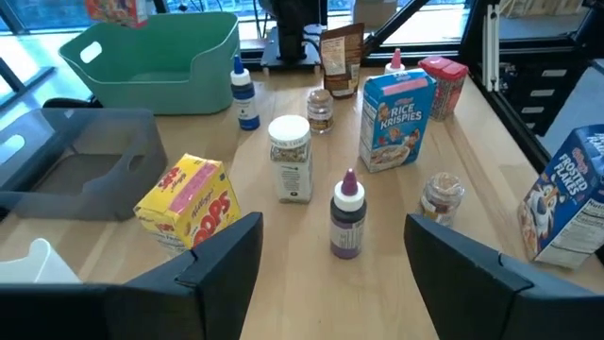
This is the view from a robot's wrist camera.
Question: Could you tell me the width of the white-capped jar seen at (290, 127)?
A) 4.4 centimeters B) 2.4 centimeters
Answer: A

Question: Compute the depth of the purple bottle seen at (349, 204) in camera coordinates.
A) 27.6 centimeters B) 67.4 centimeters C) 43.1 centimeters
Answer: A

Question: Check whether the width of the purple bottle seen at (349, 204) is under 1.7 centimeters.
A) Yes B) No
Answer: B

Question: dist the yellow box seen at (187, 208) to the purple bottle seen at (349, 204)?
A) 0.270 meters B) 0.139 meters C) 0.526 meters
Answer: B

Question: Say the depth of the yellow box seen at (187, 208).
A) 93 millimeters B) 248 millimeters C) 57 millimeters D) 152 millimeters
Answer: B

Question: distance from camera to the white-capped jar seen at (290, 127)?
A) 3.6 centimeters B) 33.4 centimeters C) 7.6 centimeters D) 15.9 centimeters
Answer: B

